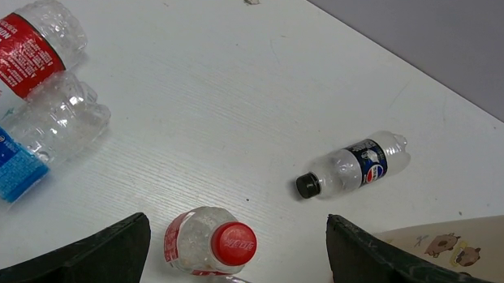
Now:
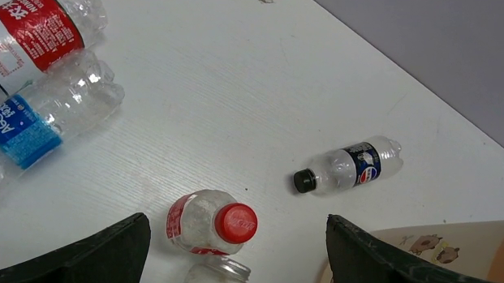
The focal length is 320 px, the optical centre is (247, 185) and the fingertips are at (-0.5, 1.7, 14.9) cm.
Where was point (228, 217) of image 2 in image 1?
[224, 238]
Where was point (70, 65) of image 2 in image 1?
[50, 89]
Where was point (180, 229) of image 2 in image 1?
[177, 253]
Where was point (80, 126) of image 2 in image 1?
[68, 150]
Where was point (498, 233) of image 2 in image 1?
out of view
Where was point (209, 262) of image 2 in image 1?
[213, 281]
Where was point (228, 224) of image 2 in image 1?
[225, 245]
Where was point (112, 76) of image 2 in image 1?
[95, 97]
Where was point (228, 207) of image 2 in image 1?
[224, 227]
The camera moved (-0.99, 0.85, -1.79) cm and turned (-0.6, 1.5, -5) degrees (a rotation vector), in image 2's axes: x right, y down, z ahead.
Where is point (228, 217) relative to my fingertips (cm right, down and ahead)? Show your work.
Match in image 1: (224, 238)
Lens distortion: small
Without the rotation = (224, 238) rotated by (0.6, -1.5, 5) degrees = (211, 232)
Parallax in x = 211 − 228 = -17 px
Pixels from centre = 211 − 247 = -36 px
Depth = (focal length × move right − pixels from centre × move ahead) / parallax = (320 × (-0.99) − (-36) × (-1.79)) / (-17) = (-316.8 − 64.44) / (-17) = -381.24 / (-17) = 22.4 cm
Right of the camera = (x − centre x) × depth / focal length = (228 − 247) × 22.4 / 320 = -1.3 cm
Down from the camera = (y − centre y) × depth / focal length = (217 − 185) × 22.4 / 320 = 2.2 cm
Offset = (right, down, depth) − fingertips = (-1.3, 2.2, 22.4) − (-0.5, 1.7, 14.9) = (-0.8, 0.5, 7.5) cm
Is that point where the fingertips would close? no
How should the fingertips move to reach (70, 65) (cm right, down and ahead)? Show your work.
Match in image 1: (50, 89)
Lens distortion: small
Without the rotation = (50, 89) rotated by (0.6, -1.5, 5) degrees = (47, 66)
Parallax in x = 47 − 70 = -23 px
Pixels from centre = 47 − 247 = -200 px
Depth = (focal length × move right − pixels from centre × move ahead) / parallax = (320 × (-0.99) − (-200) × (-1.79)) / (-23) = (-316.8 − 358) / (-23) = -674.8 / (-23) = 29.3 cm
Right of the camera ≈ -16.5 cm
Down from the camera ≈ -11.2 cm
Offset = (right, down, depth) − fingertips = (-16.5, -11.2, 29.3) − (-0.5, 1.7, 14.9) = (-16.0, -12.9, 14.4) cm
Is that point where the fingertips would close? no
